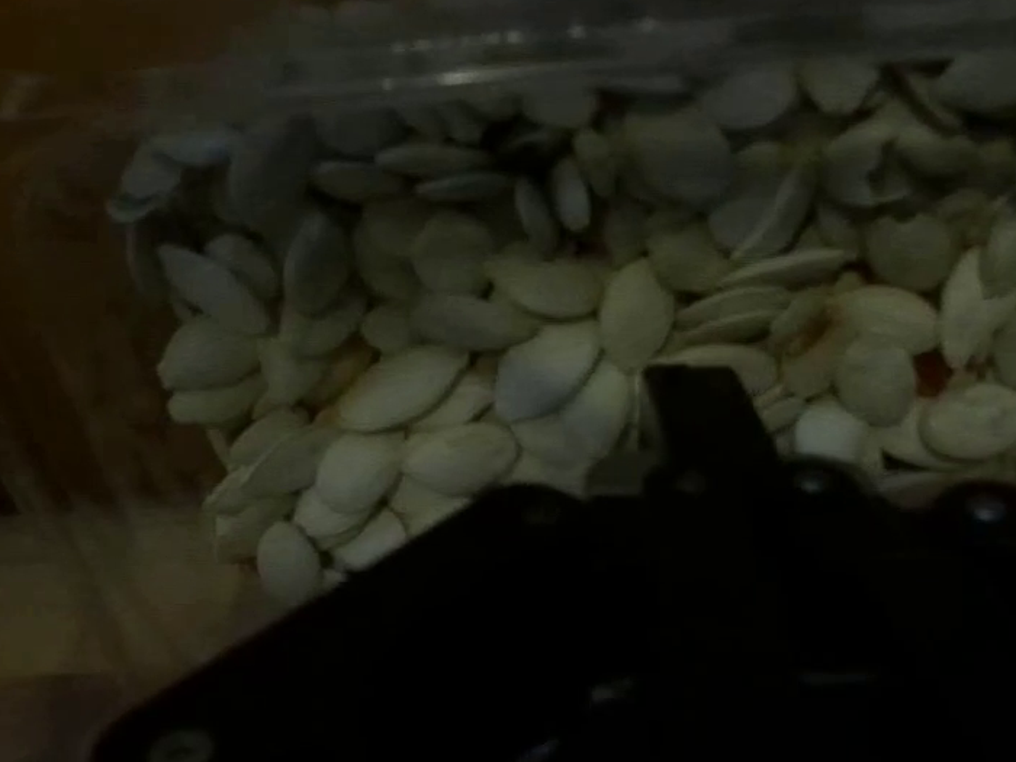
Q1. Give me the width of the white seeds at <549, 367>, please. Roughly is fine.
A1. 12 millimeters.

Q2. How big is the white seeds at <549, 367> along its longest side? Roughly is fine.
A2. 20 millimeters.

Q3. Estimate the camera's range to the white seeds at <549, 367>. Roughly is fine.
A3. 169 millimeters.

